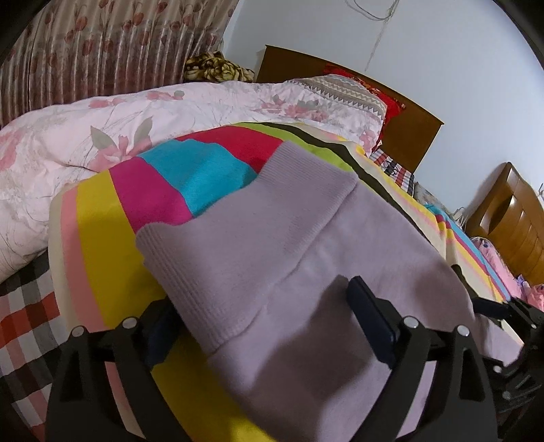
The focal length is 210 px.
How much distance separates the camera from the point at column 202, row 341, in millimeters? Its depth is about 71 mm.
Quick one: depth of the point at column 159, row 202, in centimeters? About 13.0 cm.
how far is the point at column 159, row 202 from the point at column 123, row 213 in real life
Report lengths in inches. 1.1 in
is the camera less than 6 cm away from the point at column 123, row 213 No.
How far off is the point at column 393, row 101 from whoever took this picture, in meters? It's about 1.007 m away.
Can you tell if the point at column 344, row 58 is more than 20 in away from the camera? Yes.
